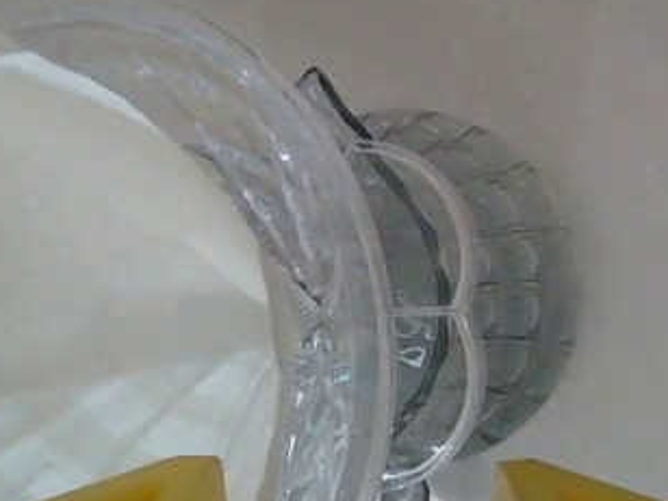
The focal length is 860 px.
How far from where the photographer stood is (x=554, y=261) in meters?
0.262

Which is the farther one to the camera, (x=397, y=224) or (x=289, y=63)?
(x=289, y=63)

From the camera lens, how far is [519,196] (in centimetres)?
26.6

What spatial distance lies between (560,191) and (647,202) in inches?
1.03

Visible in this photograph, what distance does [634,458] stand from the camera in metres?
0.258

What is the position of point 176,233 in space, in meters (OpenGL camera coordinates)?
(-0.023, 0.003, -0.127)

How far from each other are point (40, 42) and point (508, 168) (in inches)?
6.68

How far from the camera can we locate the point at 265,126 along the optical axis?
12.2 centimetres

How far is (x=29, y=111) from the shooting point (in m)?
0.123

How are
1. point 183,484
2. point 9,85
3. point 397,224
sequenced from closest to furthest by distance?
point 183,484 → point 9,85 → point 397,224

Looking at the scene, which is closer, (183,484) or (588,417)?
(183,484)

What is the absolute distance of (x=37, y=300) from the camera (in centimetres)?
13.5

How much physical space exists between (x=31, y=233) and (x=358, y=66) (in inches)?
7.12

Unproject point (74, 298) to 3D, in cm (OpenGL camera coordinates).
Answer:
(-4.0, -0.7, -13.3)

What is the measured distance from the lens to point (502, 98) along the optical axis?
272 mm

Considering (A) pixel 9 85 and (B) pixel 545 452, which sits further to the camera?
(B) pixel 545 452

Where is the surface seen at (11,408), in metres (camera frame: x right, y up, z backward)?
(-0.052, -0.025, -0.140)

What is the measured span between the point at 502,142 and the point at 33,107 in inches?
7.03

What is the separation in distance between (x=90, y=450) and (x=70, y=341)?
1.8 cm

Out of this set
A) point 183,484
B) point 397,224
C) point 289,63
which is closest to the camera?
point 183,484

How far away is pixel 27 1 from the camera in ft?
1.149

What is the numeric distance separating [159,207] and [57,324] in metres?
0.027

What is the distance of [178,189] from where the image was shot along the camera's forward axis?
12.4cm
